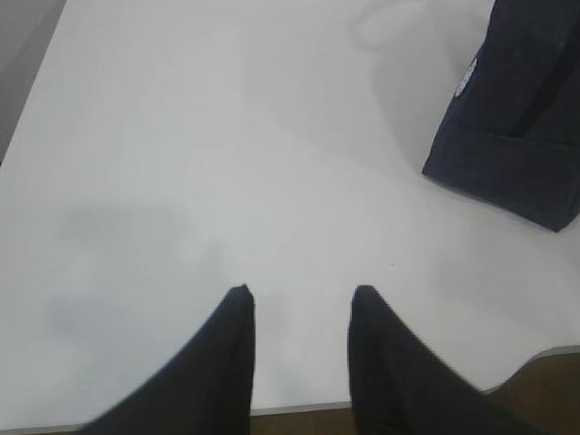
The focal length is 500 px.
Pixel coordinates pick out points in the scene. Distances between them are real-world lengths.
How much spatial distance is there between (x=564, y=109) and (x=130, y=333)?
324 millimetres

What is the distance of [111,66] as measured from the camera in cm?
54.6

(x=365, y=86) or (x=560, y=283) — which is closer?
(x=560, y=283)

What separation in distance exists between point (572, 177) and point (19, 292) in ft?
1.367

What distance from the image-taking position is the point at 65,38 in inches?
22.84

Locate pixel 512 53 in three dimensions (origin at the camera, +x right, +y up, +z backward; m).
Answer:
(0.124, 0.092, -0.275)

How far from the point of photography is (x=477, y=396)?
0.076 meters

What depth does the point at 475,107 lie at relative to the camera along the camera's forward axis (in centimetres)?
30.3

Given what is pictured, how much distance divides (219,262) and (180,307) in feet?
0.150

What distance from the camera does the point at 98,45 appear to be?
56.9 centimetres

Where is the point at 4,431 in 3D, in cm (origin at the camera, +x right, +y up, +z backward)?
(-18.5, -13.8, -33.5)

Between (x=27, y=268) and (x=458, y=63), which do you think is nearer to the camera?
(x=27, y=268)

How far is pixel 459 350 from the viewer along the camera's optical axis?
0.351 meters

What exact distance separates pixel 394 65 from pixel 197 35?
230mm

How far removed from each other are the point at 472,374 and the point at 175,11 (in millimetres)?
514

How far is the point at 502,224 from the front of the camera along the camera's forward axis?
1.334 feet

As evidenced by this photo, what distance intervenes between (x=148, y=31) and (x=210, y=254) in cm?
32.2

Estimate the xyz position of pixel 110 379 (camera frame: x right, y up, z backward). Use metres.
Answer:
(-0.123, -0.110, -0.350)

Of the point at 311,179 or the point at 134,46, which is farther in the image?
the point at 134,46

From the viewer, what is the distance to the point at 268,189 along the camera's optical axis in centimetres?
43.9

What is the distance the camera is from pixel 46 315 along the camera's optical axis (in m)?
0.379
